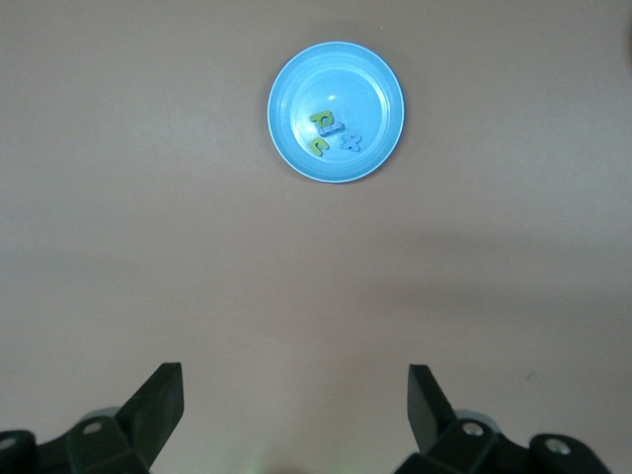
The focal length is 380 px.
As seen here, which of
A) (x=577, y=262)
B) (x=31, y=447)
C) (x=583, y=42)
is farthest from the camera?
(x=577, y=262)

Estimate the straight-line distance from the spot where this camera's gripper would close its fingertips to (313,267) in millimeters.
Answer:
454

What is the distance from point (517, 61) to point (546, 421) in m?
0.580

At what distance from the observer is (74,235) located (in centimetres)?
62.8

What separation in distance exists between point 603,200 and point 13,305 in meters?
0.981

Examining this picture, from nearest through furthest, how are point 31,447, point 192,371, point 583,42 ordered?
point 31,447, point 583,42, point 192,371

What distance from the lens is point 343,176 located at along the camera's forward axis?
577 mm

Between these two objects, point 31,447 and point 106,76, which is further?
point 106,76

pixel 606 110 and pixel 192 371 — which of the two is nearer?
pixel 606 110

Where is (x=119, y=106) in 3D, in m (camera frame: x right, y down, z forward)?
(-0.310, -0.210, 0.591)

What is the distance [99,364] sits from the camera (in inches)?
26.16

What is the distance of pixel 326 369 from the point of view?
25.41 inches

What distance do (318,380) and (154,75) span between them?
1.821 feet

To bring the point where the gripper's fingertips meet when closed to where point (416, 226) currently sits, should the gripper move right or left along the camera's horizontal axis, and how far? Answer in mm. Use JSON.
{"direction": "right", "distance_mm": 162}

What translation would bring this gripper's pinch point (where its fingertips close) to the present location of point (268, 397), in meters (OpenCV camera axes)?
(-0.078, 0.208, 0.495)

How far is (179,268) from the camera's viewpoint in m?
0.629

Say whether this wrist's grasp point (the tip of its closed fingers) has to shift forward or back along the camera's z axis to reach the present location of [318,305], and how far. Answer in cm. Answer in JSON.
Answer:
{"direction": "forward", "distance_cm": 46.3}

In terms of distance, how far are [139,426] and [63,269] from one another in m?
0.643

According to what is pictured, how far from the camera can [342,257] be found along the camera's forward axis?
2.011ft

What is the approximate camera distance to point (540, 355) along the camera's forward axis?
2.043 ft

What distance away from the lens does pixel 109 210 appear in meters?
0.619

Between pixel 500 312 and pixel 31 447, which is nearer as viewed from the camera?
pixel 31 447

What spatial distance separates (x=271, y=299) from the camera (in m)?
0.630

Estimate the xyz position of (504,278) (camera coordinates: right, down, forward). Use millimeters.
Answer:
(295, 60, 607)

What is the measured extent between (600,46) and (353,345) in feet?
1.894

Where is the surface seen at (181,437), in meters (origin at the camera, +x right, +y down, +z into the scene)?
(-0.247, 0.353, 0.681)

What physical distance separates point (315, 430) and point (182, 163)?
0.502 m
